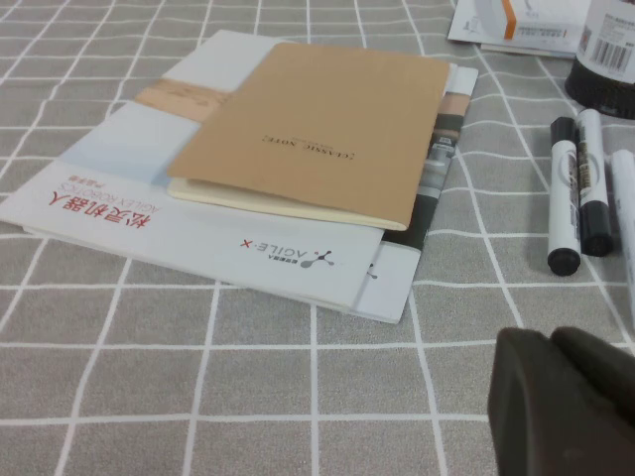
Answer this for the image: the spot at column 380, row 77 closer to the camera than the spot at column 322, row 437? No.
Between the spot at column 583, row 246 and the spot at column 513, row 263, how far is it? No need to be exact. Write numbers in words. Four centimetres.
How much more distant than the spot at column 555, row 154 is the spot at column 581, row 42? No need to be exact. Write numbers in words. Six centimetres.
